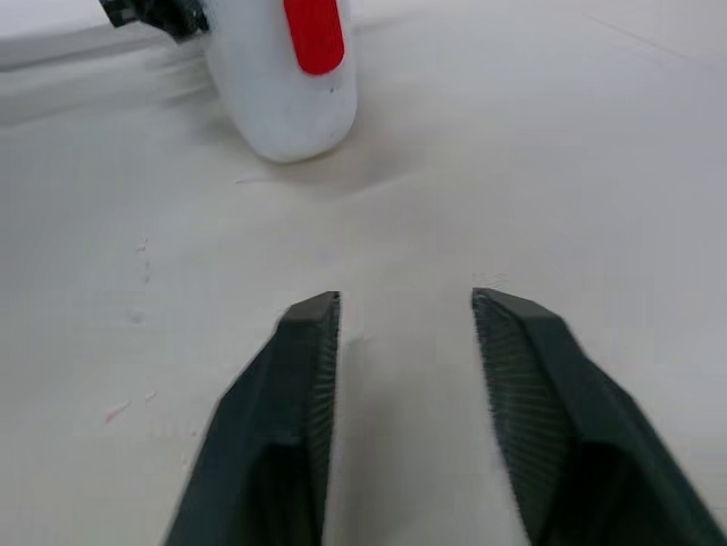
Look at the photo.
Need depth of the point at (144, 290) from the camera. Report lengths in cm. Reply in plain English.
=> The distance from the camera to the point at (144, 290) is 13 cm.
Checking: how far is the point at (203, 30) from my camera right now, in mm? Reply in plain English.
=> From where the picture was taken, the point at (203, 30) is about 144 mm away.
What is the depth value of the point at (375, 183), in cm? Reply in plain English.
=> The camera sees the point at (375, 183) at a depth of 16 cm.
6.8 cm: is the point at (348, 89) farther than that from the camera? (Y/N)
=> Y
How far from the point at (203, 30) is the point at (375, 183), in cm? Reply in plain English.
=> The real-world distance between the point at (375, 183) and the point at (203, 30) is approximately 8 cm.
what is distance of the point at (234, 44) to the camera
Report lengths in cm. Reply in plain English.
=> The point at (234, 44) sits 14 cm from the camera.
